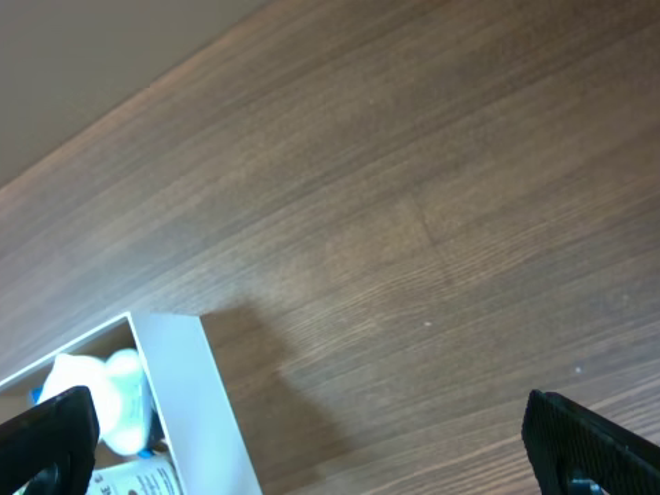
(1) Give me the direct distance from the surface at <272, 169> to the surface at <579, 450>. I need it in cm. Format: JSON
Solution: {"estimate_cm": 41.6}
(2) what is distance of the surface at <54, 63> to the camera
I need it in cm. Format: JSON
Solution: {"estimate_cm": 45.7}
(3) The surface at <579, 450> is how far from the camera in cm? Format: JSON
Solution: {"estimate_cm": 7.9}
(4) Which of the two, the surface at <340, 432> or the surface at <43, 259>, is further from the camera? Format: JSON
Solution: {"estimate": "surface at <43, 259>"}
